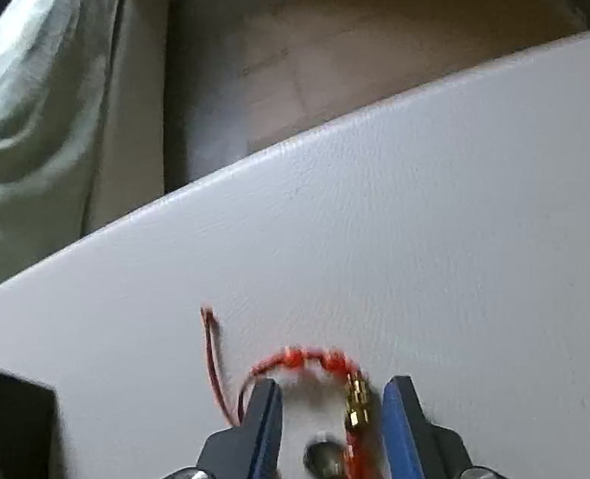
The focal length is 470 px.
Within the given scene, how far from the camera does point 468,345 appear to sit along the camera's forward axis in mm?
117

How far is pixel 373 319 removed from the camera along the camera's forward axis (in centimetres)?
13.2

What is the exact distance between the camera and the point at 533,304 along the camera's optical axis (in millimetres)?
114

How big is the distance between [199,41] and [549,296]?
1168 mm

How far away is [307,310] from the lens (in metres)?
0.142

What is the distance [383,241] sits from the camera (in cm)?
14.3

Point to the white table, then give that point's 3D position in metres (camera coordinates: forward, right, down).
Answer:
[547,247], at (0.120, 0.072, 0.001)

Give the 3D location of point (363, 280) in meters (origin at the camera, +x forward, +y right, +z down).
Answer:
(0.139, 0.021, 0.012)

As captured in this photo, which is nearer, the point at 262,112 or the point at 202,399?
the point at 202,399

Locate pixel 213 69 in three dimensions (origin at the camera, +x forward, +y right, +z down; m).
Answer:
(1.015, -0.192, -0.395)

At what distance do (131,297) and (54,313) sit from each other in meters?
0.050

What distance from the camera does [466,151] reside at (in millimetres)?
144

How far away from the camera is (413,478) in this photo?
0.241ft

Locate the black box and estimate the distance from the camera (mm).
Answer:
(20,419), 149 mm

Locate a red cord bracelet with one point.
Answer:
(303, 359)

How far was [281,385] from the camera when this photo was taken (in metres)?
0.135

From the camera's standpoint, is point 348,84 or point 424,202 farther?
point 348,84

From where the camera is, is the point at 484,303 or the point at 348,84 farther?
the point at 348,84

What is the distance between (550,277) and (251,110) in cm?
83.2

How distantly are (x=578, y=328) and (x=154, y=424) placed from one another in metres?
0.137
